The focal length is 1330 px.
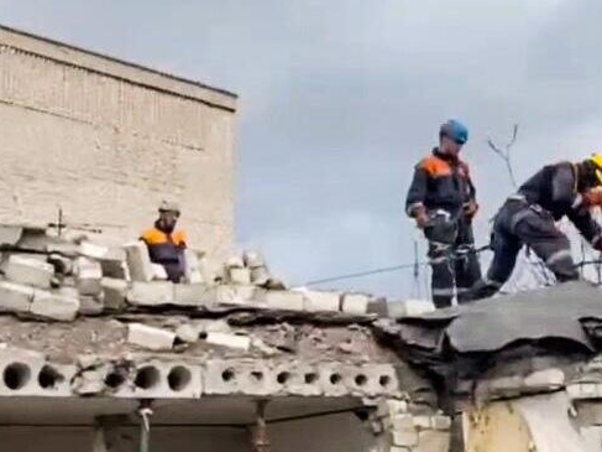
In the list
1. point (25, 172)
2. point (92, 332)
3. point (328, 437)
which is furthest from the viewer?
point (25, 172)

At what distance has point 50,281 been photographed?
7063 mm

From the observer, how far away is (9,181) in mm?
21683

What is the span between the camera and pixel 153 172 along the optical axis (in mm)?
23520

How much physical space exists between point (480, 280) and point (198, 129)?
1576 cm

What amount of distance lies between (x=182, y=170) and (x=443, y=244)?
15.1m

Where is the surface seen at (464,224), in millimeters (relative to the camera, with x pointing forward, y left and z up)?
(9383, -1158, 10)

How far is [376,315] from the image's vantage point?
8.01 m

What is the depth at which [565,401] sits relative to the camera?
7.25 metres

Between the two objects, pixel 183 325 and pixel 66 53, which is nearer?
pixel 183 325

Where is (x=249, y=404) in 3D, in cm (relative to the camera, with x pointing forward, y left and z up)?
(798, 31, -107)

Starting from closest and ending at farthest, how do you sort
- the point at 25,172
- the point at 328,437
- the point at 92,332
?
the point at 92,332
the point at 328,437
the point at 25,172

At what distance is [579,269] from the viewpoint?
8198 mm

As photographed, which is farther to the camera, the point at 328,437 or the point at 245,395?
the point at 328,437

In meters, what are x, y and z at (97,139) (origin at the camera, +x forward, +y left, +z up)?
(22.74, 3.42, 1.45)

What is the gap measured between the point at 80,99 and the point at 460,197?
14.1m

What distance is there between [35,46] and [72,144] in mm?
1674

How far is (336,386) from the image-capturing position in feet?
25.2

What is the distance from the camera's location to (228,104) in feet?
81.6

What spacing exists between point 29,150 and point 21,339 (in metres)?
15.4

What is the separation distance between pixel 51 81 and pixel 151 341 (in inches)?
623

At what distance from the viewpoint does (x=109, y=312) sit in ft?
23.6

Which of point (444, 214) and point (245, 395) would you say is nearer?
point (245, 395)
